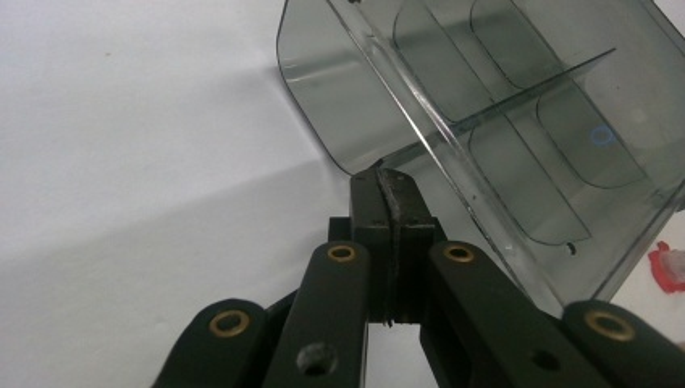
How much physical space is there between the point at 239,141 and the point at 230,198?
0.021 metres

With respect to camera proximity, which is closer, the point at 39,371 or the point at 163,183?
the point at 39,371

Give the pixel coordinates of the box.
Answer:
[519, 122]

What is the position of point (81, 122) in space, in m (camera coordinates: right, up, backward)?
(-0.079, 0.022, -0.105)

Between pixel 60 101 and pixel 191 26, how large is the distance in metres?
0.052

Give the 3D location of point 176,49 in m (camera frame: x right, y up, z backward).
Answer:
(-0.060, 0.052, -0.126)

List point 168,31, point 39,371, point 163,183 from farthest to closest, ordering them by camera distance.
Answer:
point 168,31, point 163,183, point 39,371

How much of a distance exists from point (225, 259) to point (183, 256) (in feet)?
0.038

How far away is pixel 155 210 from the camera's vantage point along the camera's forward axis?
10.3 centimetres

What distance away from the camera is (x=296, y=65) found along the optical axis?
0.137 metres

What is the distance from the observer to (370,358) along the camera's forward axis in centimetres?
11.0

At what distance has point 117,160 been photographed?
0.104 metres

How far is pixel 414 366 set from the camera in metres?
0.114

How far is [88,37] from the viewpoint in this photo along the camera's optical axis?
0.378ft

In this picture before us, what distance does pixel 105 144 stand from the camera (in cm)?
10.5

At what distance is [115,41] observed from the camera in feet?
0.387

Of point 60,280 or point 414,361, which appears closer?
point 60,280

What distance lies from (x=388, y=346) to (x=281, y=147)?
0.251 feet
